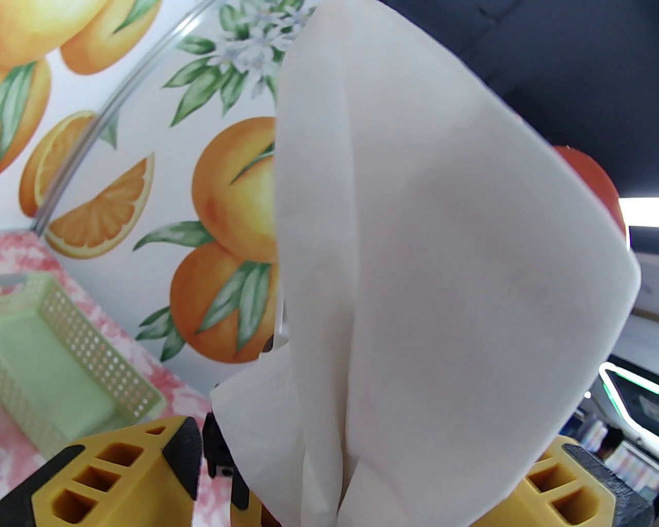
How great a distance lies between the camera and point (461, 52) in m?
2.683

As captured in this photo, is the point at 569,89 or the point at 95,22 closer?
the point at 95,22

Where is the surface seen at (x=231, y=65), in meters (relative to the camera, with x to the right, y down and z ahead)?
(-0.195, -0.439, 0.653)

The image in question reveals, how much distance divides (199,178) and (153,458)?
687 millimetres

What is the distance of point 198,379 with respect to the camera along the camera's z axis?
72.1 centimetres

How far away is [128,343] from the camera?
61.3 centimetres

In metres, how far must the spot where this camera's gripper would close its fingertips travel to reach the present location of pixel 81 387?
0.492

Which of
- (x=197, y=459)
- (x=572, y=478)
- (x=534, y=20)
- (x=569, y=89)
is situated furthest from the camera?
(x=569, y=89)

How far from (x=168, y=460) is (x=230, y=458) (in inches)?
3.53

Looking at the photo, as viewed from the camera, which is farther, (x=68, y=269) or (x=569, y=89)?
(x=569, y=89)

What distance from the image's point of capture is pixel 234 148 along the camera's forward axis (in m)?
0.677

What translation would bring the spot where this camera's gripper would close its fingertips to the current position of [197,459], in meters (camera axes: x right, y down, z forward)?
(-0.031, 0.012, -0.007)

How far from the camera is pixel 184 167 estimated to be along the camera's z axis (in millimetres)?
672

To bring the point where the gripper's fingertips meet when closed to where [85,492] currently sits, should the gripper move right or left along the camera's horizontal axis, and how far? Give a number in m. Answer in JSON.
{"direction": "left", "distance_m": 0.043}

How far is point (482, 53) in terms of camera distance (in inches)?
98.52

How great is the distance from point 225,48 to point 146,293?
1.893ft

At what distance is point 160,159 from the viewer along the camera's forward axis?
26.14 inches

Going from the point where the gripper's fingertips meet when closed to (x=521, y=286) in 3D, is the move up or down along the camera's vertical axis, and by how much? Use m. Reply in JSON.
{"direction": "up", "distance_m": 0.042}

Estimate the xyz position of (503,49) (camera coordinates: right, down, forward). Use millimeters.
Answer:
(1627, -1913, 2275)

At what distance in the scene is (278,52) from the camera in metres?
0.658

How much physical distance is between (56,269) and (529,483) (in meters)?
0.812

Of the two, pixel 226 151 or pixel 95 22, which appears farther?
pixel 226 151

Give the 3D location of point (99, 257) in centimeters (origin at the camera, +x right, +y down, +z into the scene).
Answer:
(-50.3, -1.7, 67.0)

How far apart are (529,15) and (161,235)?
2.965 m

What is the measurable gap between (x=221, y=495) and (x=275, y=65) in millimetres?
832

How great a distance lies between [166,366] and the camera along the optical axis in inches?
27.95

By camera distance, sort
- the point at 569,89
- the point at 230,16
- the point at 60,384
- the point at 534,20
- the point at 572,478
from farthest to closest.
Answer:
the point at 569,89 > the point at 534,20 > the point at 230,16 > the point at 60,384 > the point at 572,478
